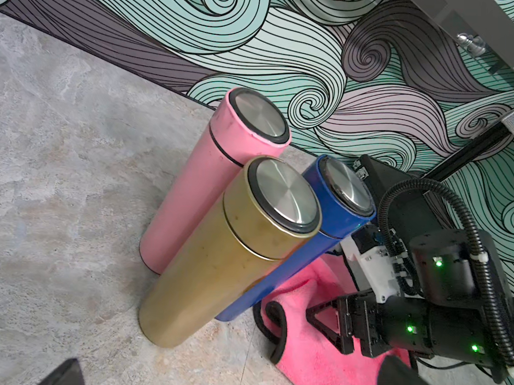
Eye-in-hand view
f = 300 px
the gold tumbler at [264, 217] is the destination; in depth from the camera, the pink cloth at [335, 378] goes closer
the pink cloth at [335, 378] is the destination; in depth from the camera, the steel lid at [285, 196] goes farther
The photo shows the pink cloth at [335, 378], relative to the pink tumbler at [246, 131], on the right.
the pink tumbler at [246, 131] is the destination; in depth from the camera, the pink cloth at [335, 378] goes closer
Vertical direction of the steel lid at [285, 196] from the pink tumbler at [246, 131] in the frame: down
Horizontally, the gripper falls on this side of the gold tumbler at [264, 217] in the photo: left
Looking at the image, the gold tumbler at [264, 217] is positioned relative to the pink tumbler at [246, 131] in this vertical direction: down.
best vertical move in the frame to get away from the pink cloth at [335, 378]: up
